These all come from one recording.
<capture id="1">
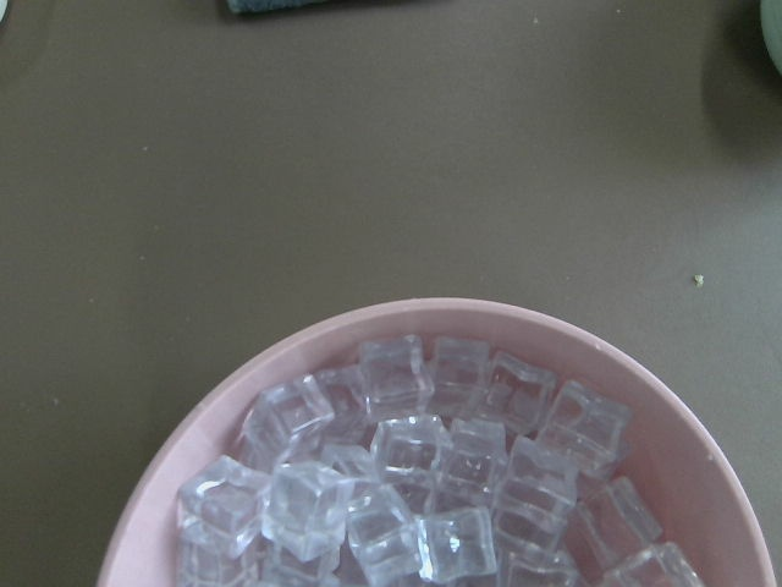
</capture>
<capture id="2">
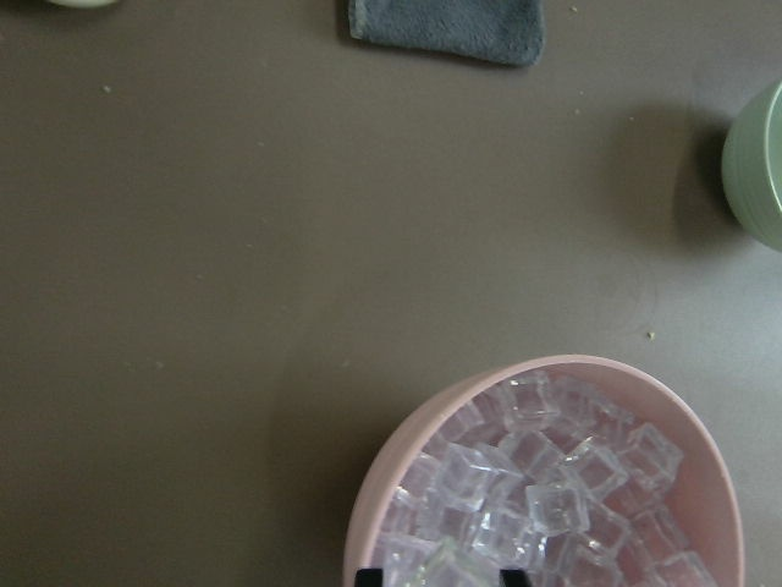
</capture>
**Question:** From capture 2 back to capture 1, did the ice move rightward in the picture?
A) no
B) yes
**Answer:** A

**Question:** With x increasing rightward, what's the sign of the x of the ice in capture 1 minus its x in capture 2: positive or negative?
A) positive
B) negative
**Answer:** B

